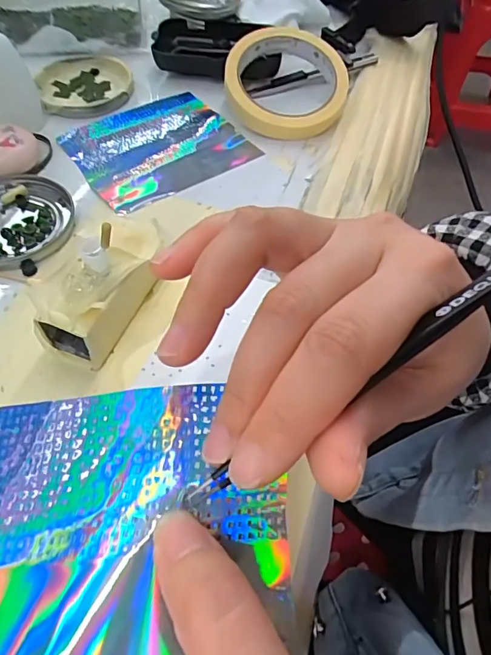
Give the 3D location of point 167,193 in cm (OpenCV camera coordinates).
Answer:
(-5.5, -9.4, 32.9)

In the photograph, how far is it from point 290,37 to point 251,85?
0.05m

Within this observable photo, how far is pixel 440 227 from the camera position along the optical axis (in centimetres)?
21.7

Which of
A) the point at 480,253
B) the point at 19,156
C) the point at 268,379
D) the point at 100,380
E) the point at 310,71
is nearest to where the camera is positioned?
the point at 268,379

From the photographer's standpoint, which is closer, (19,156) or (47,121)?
(19,156)

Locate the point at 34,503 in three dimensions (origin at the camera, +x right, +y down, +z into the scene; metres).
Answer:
(-0.063, 0.052, 0.139)

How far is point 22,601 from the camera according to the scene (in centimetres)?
12.7

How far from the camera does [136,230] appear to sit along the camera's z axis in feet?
0.86

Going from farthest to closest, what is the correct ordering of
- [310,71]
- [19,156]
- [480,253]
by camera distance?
[310,71] → [19,156] → [480,253]

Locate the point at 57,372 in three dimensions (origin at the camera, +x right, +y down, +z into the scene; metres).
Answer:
(-0.099, 0.024, 0.247)

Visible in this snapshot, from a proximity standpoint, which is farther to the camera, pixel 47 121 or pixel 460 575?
pixel 47 121

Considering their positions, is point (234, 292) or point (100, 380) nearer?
point (234, 292)

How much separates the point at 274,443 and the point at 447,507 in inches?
6.49

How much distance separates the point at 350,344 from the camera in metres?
0.12

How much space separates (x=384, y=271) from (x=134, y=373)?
0.520 ft

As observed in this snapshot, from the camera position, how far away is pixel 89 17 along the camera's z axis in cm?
46.7

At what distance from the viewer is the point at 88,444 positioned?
14.7 cm

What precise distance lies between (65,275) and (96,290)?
23 millimetres

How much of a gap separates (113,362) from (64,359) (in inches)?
1.01

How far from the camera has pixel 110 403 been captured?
0.502 ft

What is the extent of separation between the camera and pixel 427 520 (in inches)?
9.81

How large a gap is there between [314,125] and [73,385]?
0.864 feet

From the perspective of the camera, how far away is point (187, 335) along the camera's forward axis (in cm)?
13.4
